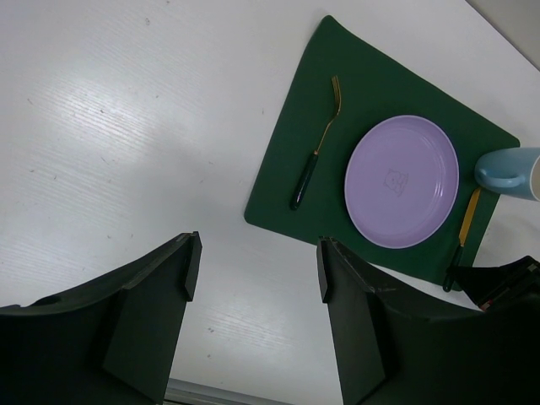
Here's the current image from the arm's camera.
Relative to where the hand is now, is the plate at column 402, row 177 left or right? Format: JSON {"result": "right"}
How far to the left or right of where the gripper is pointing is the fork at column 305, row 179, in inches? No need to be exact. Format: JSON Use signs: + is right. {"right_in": 2}
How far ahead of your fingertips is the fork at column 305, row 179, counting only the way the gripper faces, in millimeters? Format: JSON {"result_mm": 242}
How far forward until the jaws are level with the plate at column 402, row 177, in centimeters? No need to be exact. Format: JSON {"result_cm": 28}
